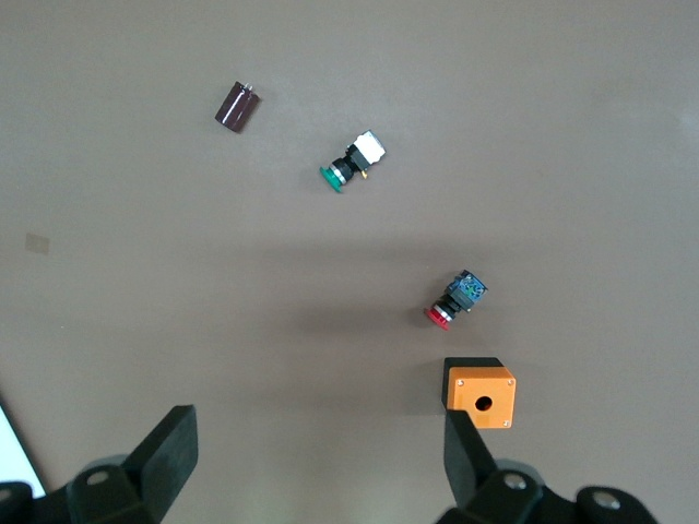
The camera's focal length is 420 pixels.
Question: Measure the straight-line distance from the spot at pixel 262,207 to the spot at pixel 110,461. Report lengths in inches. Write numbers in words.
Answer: seventeen inches

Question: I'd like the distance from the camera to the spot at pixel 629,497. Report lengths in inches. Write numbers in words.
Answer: four inches

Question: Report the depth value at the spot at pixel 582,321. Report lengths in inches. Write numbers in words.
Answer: twenty-three inches

